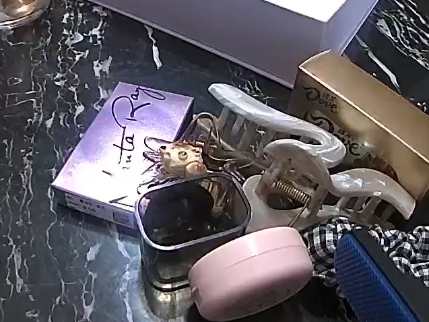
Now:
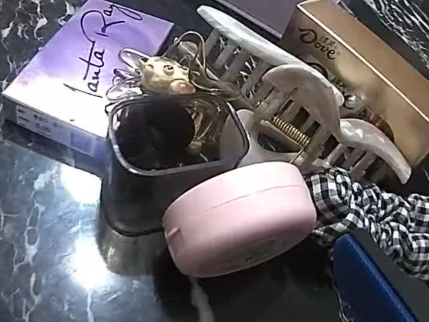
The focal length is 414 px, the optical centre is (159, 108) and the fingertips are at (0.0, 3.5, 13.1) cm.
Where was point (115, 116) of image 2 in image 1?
[143, 199]
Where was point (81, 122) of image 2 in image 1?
[120, 202]
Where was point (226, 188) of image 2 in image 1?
[235, 252]
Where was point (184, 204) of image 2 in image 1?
[200, 268]
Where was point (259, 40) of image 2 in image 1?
[264, 110]
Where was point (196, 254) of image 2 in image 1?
[214, 306]
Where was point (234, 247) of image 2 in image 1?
[244, 298]
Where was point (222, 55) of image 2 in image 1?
[235, 126]
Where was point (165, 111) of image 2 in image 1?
[185, 189]
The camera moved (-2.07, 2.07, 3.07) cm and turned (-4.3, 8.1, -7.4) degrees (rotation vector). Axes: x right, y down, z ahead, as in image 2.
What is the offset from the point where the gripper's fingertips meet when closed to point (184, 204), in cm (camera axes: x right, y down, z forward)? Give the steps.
Same point in image 1: (200, 268)
Lens distortion: large, but it mostly cancels out here
Corrected for the turn = (200, 268) rotated by (4.3, -8.1, 7.4) degrees = (123, 233)
Shift in x = 123 - 184 = -61 px
Pixels from centre = 123 - 159 = -36 px
Depth = (focal length * move right - pixels from centre * move ahead) / shift = (414 * (-2.07) - (-36) * 3.07) / (-61) = (-856.98 - (-110.52)) / (-61) = -746.46 / (-61) = 12.2 cm
Right of the camera = (x - centre x) * depth / focal length = (184 - 159) * 12.2 / 414 = 0.7 cm
Down from the camera = (y - centre y) * depth / focal length = (204 - 108) * 12.2 / 414 = 2.8 cm
Offset = (right, down, depth) - fingertips = (0.7, 2.8, 12.2) - (0.0, 3.5, 13.1) = (0.7, -0.7, -0.9) cm
Between the fingers? yes
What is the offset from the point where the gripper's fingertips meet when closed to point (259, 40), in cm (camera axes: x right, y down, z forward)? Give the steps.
Same point in image 1: (264, 110)
Lens distortion: small
Corrected for the turn = (264, 110) rotated by (4.3, -8.1, 7.4) degrees = (205, 89)
Shift in x = 205 - 259 = -54 px
Pixels from centre = 205 - 159 = 46 px
Depth = (focal length * move right - pixels from centre * move ahead) / shift = (414 * (-2.07) - 46 * 3.07) / (-54) = (-856.98 - 141.22) / (-54) = -998.2 / (-54) = 18.5 cm
Right of the camera = (x - centre x) * depth / focal length = (259 - 159) * 18.5 / 414 = 4.5 cm
Down from the camera = (y - centre y) * depth / focal length = (40 - 108) * 18.5 / 414 = -3.0 cm
Offset = (right, down, depth) - fingertips = (4.5, -3.0, 18.5) - (0.0, 3.5, 13.1) = (4.5, -6.5, 5.4) cm
Between the fingers? no
